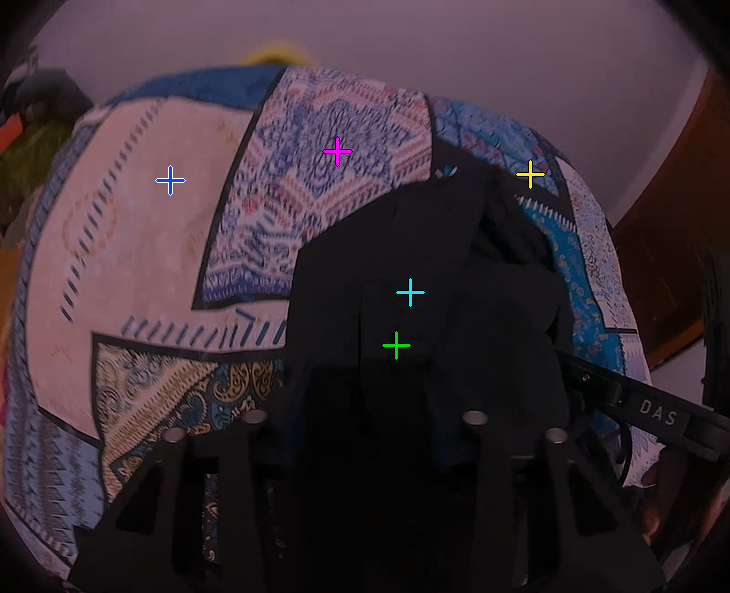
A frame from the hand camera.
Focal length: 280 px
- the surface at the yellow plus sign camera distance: 25 cm
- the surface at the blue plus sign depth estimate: 16 cm
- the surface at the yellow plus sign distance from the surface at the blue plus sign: 34 cm
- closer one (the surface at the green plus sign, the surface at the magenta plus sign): the surface at the green plus sign
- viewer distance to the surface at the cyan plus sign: 15 cm
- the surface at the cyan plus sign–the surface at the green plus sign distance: 3 cm
